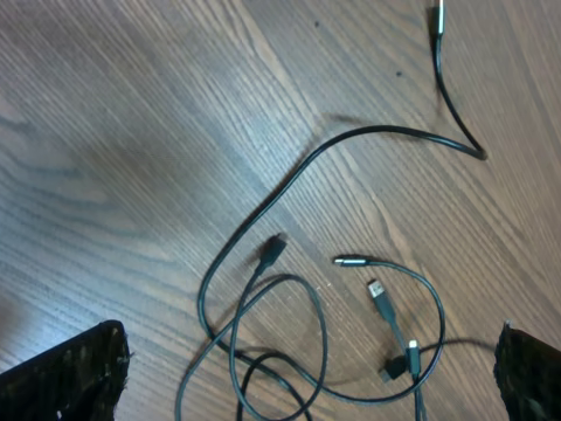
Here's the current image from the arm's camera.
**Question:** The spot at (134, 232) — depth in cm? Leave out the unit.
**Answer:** 28.9

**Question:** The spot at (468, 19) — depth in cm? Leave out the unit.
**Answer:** 32.8

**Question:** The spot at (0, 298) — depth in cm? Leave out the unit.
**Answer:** 27.5

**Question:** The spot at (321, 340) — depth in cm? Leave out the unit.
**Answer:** 35.5

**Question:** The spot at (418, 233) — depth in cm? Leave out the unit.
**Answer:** 36.1

